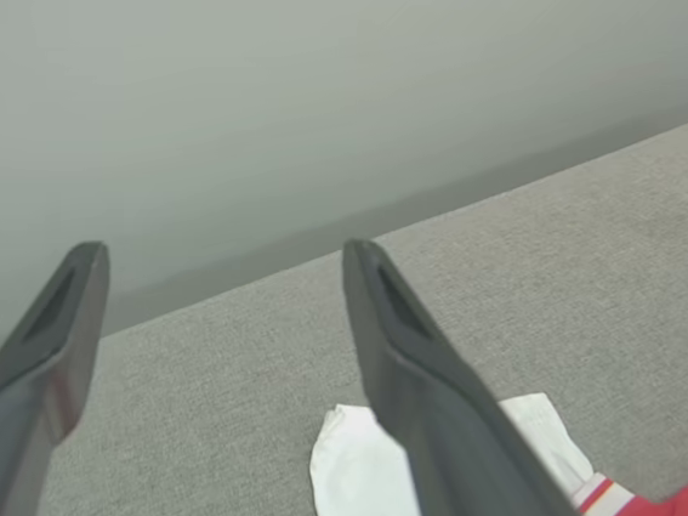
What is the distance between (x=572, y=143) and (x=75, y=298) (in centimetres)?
77.5

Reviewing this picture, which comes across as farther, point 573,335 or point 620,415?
point 573,335

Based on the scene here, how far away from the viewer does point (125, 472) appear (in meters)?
0.313

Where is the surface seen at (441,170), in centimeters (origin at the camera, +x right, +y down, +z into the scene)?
(10.6, -10.0, 70.6)

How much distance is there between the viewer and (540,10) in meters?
0.600

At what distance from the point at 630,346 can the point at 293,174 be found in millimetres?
332

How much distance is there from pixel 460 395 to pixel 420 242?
390mm

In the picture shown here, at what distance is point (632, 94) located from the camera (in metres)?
0.765

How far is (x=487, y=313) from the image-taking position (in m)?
0.404

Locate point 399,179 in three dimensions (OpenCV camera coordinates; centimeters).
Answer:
(5.9, -8.9, 68.3)

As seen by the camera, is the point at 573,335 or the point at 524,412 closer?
the point at 524,412

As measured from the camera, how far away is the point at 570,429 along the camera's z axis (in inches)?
13.82

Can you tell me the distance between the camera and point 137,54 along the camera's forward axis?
437 mm

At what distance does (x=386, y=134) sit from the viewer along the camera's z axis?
0.623 meters

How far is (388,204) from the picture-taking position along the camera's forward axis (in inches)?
27.84

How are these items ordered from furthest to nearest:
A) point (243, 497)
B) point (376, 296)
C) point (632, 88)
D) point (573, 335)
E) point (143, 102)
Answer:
1. point (632, 88)
2. point (143, 102)
3. point (573, 335)
4. point (243, 497)
5. point (376, 296)

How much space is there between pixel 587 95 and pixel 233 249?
0.431 metres

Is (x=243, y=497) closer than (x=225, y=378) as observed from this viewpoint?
Yes

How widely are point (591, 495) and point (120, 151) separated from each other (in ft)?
1.347

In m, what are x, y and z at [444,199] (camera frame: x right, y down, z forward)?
(0.114, -0.071, 0.741)

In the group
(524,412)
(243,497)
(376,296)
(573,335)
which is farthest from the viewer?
(573,335)

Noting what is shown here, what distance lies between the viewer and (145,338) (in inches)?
15.19

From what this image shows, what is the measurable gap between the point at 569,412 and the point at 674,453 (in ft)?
0.160
